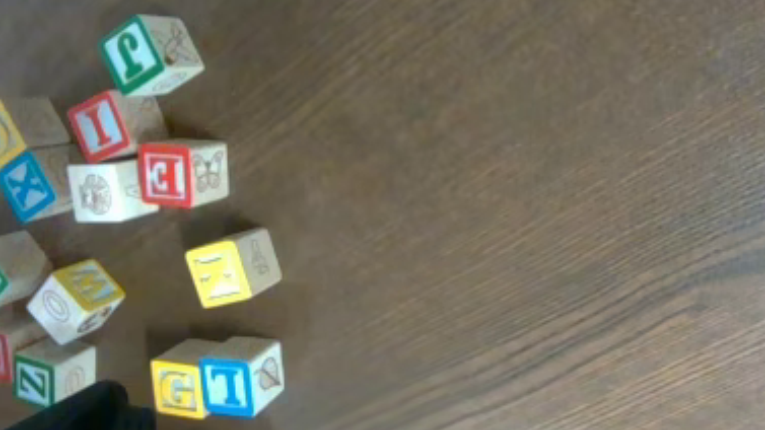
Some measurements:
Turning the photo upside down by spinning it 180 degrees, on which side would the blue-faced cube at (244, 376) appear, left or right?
right
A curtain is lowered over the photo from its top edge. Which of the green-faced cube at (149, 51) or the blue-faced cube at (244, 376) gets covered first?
the green-faced cube
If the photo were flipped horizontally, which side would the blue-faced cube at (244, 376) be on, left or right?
right
